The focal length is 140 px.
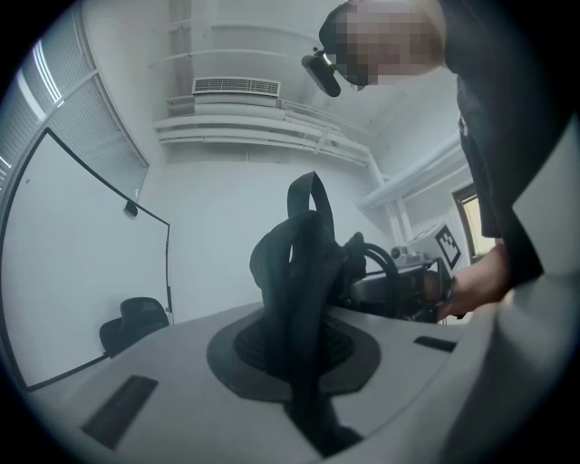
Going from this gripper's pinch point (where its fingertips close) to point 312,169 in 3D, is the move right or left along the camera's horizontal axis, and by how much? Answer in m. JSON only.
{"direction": "right", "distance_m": 0.358}

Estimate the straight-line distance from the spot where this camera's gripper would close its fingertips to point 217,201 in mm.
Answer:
1691

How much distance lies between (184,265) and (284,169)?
1770 mm

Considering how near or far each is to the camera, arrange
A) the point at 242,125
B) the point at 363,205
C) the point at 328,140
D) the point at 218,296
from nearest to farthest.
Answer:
the point at 218,296 < the point at 242,125 < the point at 328,140 < the point at 363,205

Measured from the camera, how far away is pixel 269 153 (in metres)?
1.92

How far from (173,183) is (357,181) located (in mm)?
2925

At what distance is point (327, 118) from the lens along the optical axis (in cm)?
171.5

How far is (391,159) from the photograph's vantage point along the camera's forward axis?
1749 mm

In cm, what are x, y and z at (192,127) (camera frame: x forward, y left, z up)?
(119.8, 117.2, 126.3)

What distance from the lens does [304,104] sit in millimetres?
1517

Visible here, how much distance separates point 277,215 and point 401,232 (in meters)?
1.80

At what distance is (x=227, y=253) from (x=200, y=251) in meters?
0.29

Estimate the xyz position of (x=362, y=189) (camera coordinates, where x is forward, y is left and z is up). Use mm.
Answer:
(2275, -1334, 765)

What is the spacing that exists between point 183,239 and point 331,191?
2.09 m

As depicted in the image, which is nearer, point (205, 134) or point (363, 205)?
point (205, 134)

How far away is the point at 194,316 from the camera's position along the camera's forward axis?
109.2 cm

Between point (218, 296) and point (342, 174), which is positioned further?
point (342, 174)

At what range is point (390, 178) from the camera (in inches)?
66.88

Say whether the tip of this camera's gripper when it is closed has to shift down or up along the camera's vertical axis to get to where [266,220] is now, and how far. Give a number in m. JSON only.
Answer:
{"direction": "up", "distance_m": 0.182}

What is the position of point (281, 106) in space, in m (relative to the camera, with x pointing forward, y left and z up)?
(1.467, 0.109, 1.704)

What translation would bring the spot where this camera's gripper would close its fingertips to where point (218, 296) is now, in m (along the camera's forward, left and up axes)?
(1.119, 0.731, -0.619)

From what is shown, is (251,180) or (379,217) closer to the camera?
(251,180)

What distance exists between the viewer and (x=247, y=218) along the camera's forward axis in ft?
5.08

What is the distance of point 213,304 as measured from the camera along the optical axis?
119.1 centimetres

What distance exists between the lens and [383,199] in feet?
5.85

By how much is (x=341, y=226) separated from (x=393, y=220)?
33.52 inches

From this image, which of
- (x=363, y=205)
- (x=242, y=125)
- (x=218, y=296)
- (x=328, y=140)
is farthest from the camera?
(x=363, y=205)
